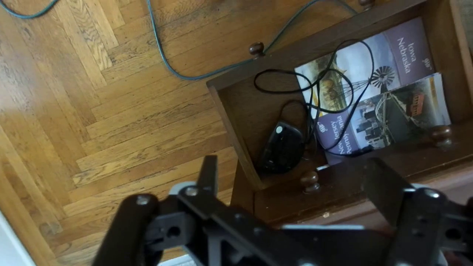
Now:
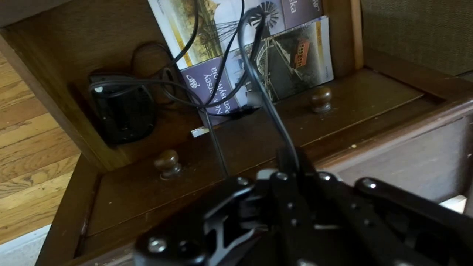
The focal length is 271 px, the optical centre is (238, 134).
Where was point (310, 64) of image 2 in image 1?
[425, 113]
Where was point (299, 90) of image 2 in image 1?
[416, 135]
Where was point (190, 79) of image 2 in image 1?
[319, 125]
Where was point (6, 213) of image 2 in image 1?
hidden
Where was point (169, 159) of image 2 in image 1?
[312, 177]
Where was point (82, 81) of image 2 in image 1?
[245, 127]
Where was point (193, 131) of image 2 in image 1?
[318, 168]
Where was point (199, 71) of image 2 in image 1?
[327, 119]
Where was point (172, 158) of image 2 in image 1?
[314, 177]
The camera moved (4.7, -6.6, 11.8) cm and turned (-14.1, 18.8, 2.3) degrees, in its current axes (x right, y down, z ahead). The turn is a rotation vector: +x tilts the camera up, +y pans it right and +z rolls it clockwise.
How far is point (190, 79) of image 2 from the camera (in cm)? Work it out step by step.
In image 1: (319, 125)
Lens distortion: small
Corrected for the turn = (319, 125) rotated by (14.1, -18.8, -2.3) degrees = (227, 56)
Shift in x = 227 - 190 = 37 px
Pixels from centre = 227 - 238 = -11 px
Depth = (focal length * move right - pixels from centre * move ahead) / shift = (271 * 4.7 - (-11) * 11.8) / 37 = (1273.7 - (-129.8)) / 37 = 1403.5 / 37 = 37.9 cm
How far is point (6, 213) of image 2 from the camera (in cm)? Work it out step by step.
In image 1: hidden, so can't triangulate
Estimated depth ≈ 92.3 cm
